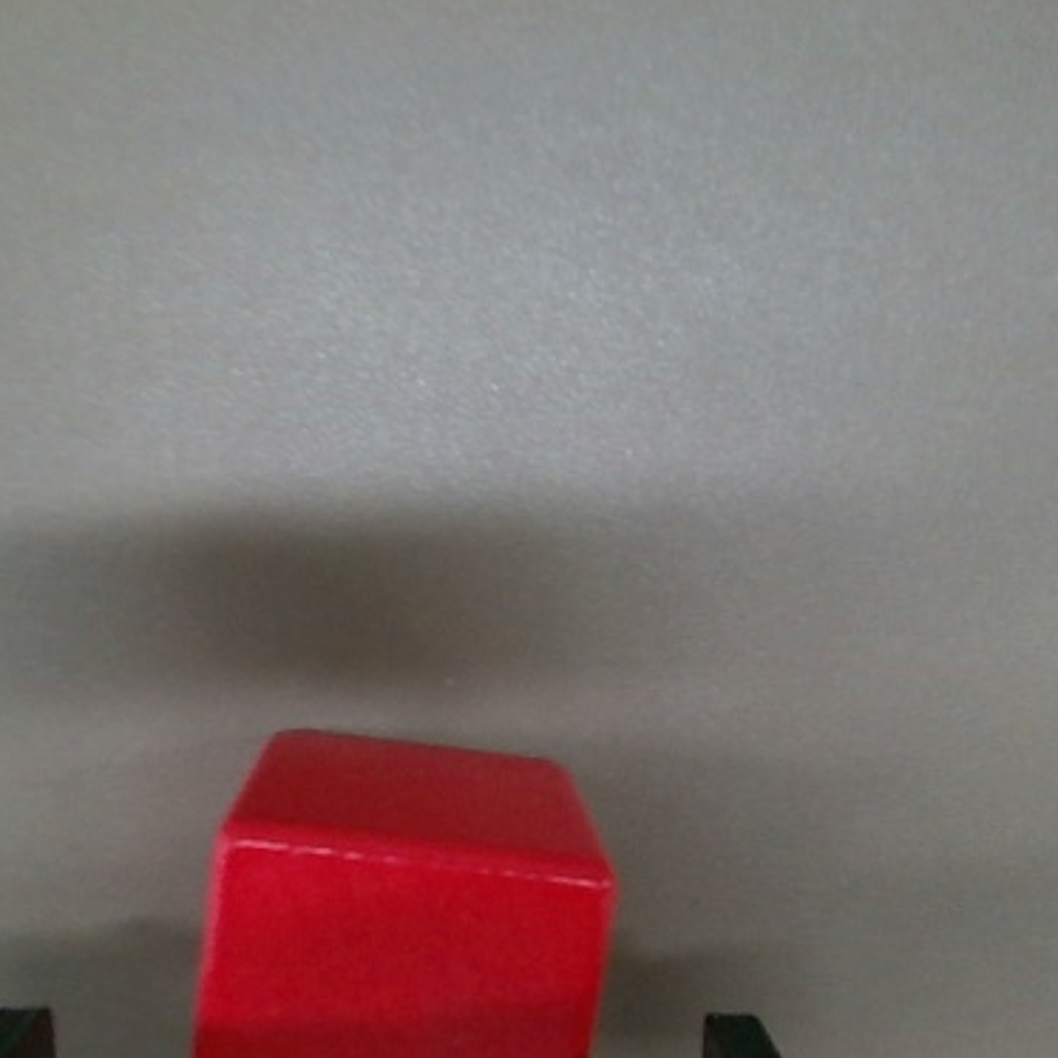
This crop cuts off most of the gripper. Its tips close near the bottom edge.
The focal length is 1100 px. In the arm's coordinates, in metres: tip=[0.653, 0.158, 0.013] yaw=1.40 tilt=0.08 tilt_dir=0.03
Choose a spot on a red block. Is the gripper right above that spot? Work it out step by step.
Red block: at (401, 979)
Where the gripper would land: (382, 1037)
Offset right in the picture ≈ 0.004 m
Offset up in the picture ≈ 0.022 m
Picture right, in the arm's axes = (cos(yaw), sin(yaw)) = (cos(1.40), sin(1.40)) = (0.170, 0.985)
Picture up, in the arm's axes = (-sin(yaw), cos(yaw)) = (-0.985, 0.170)
Move = offset right × picture right + offset up × picture up = 0.004 × (0.170, 0.985) + 0.022 × (-0.985, 0.170) = (-0.021, 0.008) m
New position = tip + move = (0.653, 0.158) + (-0.021, 0.008) = (0.632, 0.166) m
Length of the move = √((-0.021)² + 0.008²) = 0.022 m
Lined up (within 0.02 m)? 0.022 ≥ 0.02, so no
